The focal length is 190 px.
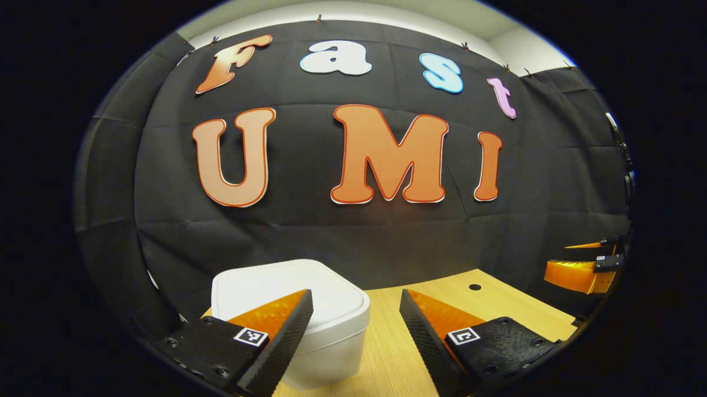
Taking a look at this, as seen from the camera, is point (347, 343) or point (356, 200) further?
point (356, 200)

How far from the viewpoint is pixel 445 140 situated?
21.70 inches

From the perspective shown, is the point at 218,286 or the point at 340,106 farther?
the point at 340,106

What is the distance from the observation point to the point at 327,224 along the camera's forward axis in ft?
1.79

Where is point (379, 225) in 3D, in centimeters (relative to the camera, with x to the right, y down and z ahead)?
(7.9, 9.4, 56.7)

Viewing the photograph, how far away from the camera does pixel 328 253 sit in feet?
1.88

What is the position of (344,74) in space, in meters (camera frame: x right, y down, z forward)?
(-0.028, -0.454, 0.481)

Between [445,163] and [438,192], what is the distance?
0.12m

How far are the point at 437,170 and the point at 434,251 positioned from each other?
334 mm

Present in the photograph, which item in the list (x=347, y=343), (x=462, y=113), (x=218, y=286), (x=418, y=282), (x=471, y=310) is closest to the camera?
(x=347, y=343)

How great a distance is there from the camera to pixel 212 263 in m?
0.52

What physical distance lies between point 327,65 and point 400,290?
0.95 meters

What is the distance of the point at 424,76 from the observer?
52.0cm

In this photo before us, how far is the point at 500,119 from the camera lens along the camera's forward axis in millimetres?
569

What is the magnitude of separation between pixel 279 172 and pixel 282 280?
333mm

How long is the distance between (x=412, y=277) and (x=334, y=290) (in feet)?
1.68

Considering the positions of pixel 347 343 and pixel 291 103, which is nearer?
pixel 347 343

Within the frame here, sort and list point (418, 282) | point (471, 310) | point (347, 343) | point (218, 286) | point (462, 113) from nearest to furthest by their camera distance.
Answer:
point (347, 343) → point (218, 286) → point (471, 310) → point (462, 113) → point (418, 282)

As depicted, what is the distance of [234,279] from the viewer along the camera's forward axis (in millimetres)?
246

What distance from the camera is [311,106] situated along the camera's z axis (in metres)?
0.47

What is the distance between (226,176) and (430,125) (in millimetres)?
659

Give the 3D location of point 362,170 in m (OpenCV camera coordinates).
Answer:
(0.024, -0.089, 0.518)

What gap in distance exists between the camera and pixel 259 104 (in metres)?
0.45
